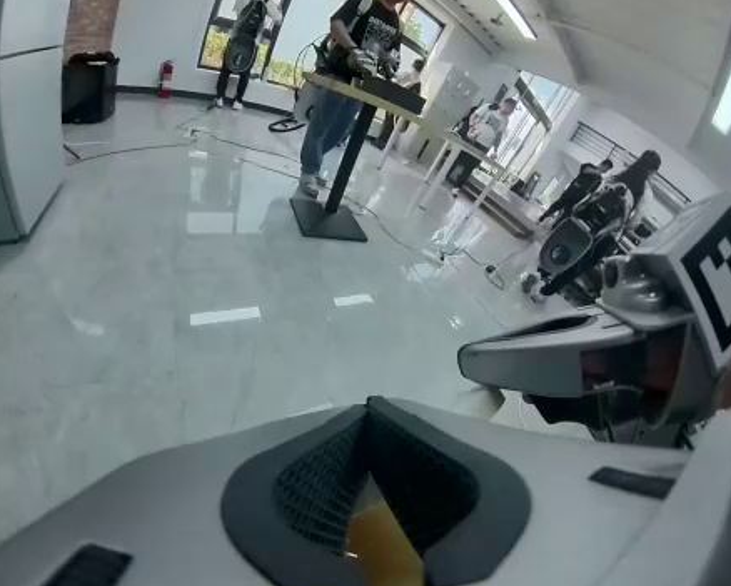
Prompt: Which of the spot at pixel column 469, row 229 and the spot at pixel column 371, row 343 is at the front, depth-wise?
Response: the spot at pixel column 371, row 343

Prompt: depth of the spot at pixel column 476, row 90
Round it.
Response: 12ft

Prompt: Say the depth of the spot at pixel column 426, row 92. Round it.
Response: 12ft

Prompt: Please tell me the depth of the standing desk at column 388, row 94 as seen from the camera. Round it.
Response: 3ft

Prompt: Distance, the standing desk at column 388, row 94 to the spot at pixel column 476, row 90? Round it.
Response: 15ft

